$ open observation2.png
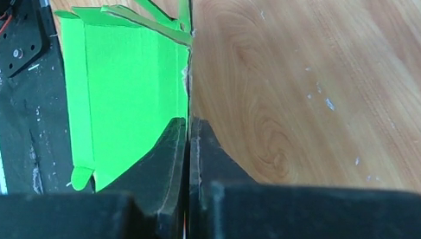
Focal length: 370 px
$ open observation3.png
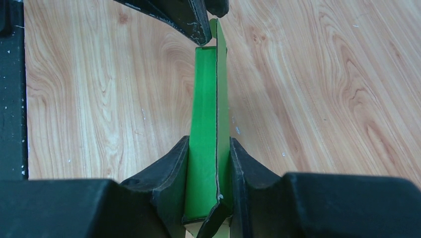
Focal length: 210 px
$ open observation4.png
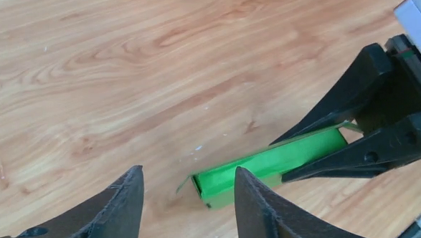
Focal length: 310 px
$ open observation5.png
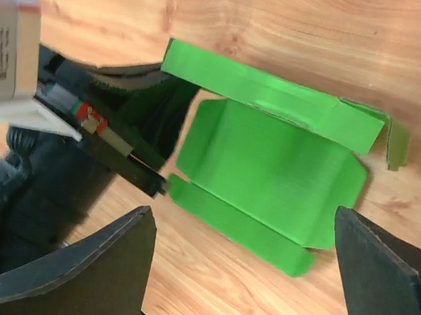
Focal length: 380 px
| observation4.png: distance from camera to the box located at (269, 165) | 0.251 m |
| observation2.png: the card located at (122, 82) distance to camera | 0.247 m |
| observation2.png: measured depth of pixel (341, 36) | 0.237 m |
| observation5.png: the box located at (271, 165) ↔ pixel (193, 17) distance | 0.174 m |
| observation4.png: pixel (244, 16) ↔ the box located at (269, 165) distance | 0.287 m |
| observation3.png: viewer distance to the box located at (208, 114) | 0.130 m |
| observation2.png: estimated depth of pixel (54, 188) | 0.353 m |
